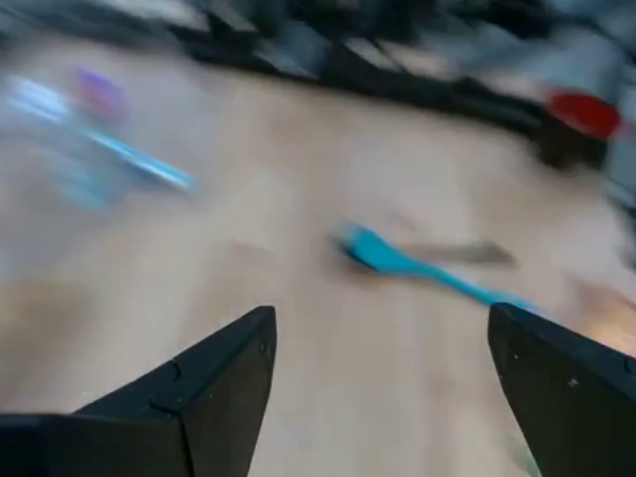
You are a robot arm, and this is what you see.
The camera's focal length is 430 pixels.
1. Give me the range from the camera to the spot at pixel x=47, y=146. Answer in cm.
41.4 centimeters.
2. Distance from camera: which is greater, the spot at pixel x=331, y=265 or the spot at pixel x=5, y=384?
The spot at pixel x=331, y=265.
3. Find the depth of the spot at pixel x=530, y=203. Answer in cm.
45.6 centimeters.
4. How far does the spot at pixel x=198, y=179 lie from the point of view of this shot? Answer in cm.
41.0 centimeters.
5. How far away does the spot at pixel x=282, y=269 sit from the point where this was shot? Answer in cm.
35.2 centimeters.
